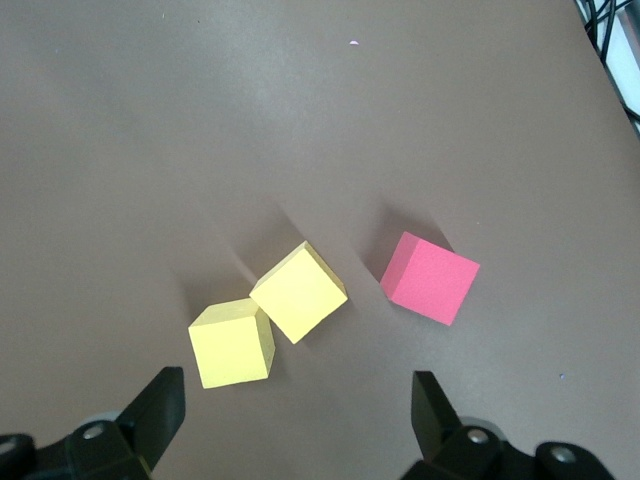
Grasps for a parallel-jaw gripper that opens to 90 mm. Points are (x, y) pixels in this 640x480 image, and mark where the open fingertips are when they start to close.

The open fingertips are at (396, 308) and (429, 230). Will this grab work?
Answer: Yes

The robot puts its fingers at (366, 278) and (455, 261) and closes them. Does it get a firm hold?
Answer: No

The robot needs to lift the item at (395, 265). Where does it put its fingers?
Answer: [[390, 305], [456, 243]]

